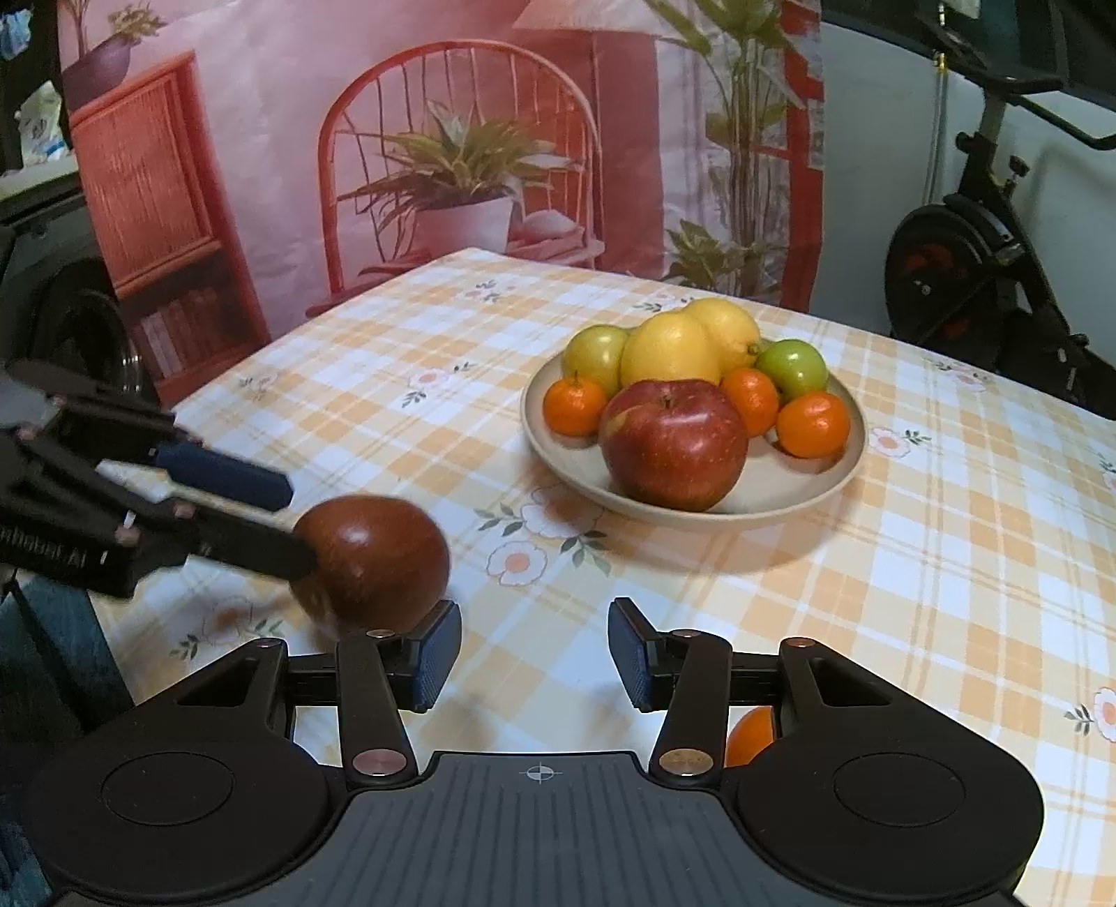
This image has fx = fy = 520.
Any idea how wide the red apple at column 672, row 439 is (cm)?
roughly 6.4cm

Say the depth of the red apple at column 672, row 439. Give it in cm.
The red apple at column 672, row 439 sits about 19.9cm away.

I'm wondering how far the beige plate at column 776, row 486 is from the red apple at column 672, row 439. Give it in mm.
86mm

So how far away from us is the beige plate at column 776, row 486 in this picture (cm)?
About 24.6cm from the camera.

